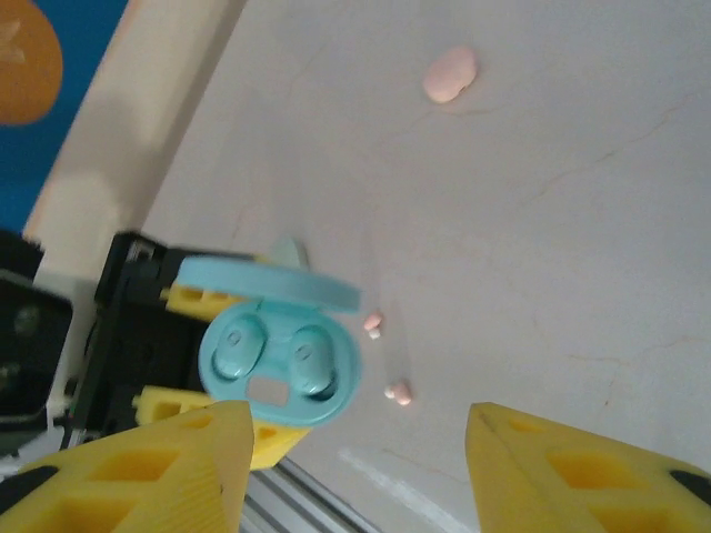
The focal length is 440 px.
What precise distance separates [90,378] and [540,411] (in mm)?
331

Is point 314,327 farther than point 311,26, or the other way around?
point 311,26

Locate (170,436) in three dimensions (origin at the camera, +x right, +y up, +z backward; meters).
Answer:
(-0.031, -0.029, -0.073)

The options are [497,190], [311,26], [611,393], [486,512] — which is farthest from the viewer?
[311,26]

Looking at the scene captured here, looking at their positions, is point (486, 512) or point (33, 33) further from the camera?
point (33, 33)

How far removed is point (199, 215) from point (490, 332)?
44.0cm

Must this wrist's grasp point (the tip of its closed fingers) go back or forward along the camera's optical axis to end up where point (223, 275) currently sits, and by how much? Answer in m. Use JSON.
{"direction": "forward", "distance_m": 0.039}

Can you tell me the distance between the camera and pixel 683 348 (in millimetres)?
326

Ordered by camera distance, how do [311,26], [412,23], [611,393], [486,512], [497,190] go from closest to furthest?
[486,512], [611,393], [497,190], [412,23], [311,26]

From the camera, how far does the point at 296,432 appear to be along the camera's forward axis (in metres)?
0.157

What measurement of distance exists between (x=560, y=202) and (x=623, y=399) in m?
0.173

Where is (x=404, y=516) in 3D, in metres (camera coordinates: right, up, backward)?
(0.047, -0.228, -0.394)

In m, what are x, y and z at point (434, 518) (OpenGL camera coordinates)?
(0.072, -0.222, -0.382)

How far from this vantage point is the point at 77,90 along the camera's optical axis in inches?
24.03

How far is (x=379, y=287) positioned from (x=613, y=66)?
305 mm

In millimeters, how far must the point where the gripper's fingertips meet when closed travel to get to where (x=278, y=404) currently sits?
62

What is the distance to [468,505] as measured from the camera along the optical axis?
1.217 feet

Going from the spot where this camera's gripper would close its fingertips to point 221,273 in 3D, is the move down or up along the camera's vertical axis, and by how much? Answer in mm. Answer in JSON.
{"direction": "up", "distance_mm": 31}

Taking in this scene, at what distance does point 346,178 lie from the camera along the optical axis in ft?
1.706

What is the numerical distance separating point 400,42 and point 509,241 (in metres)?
0.292

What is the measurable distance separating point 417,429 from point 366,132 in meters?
0.336

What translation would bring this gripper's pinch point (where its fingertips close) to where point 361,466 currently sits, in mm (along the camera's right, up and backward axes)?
(7, -162, -331)

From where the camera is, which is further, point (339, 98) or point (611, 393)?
point (339, 98)

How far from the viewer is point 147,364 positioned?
0.189 metres

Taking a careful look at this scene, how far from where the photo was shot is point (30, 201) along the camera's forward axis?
607 mm

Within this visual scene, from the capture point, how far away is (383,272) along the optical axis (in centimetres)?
46.5

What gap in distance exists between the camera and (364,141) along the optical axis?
0.520 metres
